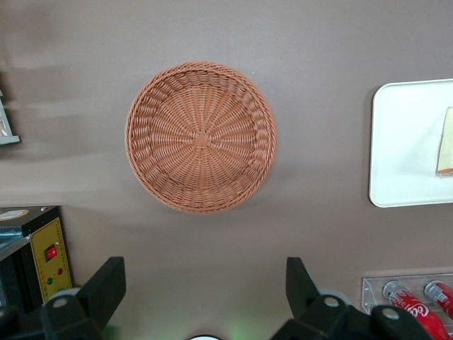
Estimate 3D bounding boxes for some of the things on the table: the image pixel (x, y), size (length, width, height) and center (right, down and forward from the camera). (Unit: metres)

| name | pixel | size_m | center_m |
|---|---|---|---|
| round wicker basket | [200, 137] | [0.283, 0.279, 0.061] | [-0.049, -0.060, 0.555] |

